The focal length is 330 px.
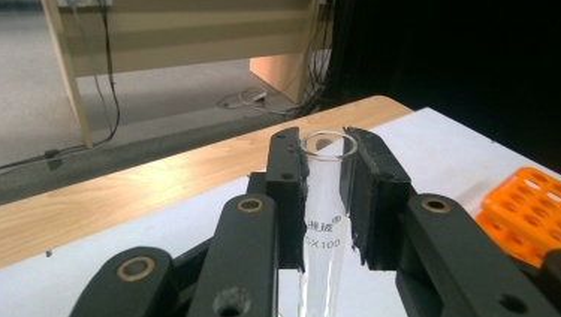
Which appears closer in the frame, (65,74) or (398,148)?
(398,148)

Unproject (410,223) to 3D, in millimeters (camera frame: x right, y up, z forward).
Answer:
(29, -14, 71)

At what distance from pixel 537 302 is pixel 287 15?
5.959ft

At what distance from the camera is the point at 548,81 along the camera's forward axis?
90.9 cm

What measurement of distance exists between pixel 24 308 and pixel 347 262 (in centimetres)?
25.6

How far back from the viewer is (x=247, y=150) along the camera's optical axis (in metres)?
0.463

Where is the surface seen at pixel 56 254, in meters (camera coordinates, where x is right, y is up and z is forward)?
(-0.188, -0.081, 0.278)

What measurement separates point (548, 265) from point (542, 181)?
390 millimetres

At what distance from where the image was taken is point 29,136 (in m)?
1.521

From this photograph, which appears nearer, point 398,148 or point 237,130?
point 398,148

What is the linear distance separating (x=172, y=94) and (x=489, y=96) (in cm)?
164.2

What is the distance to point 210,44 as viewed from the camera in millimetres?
1547

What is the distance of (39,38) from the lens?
2.527m

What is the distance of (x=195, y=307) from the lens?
0.049 metres

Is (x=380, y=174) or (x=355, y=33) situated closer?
(x=380, y=174)

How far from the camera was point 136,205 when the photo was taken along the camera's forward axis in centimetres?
35.7

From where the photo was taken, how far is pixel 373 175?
8.0cm
